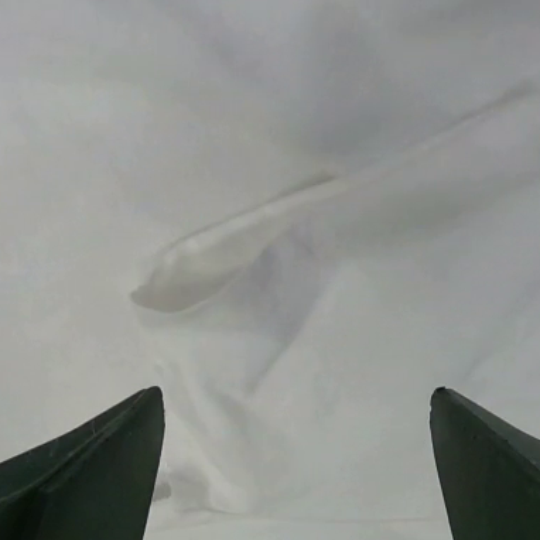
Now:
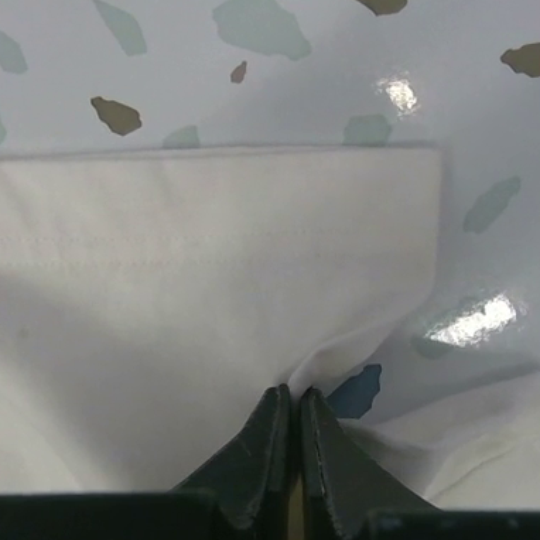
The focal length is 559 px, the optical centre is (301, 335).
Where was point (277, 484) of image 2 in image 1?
on the gripper
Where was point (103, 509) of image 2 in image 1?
on the gripper
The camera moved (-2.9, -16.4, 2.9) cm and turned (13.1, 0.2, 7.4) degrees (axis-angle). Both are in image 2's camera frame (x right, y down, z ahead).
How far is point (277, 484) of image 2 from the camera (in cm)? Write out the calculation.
Same point in image 1: it moves with the camera, so can't triangulate
Depth by eye ≈ 8.8 cm
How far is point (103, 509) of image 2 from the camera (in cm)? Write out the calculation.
Same point in image 1: it moves with the camera, so can't triangulate
Depth by eye ≈ 3.4 cm
